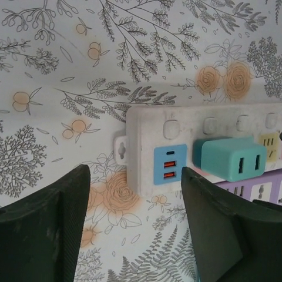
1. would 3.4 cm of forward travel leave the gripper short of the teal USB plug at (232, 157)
no
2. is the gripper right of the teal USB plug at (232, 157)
no
